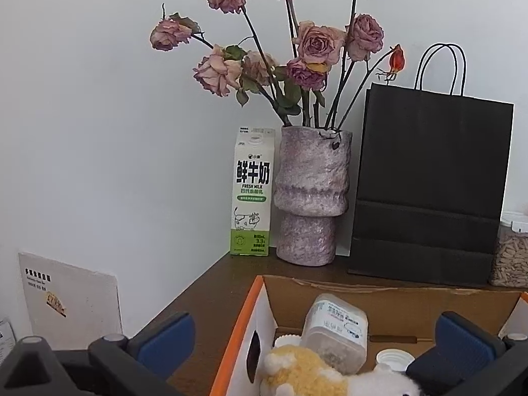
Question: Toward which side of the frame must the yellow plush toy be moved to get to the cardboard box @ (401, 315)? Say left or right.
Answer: Right.

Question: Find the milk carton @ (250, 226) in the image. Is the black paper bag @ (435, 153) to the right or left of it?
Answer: Right.

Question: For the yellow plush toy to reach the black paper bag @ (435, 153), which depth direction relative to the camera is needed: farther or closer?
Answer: Farther.

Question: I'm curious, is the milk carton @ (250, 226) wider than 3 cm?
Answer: Yes.

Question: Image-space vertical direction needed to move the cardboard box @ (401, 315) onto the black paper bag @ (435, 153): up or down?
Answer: Up.

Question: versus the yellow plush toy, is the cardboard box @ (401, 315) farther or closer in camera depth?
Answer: Farther.

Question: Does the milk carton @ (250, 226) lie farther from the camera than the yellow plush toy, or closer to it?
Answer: Farther.

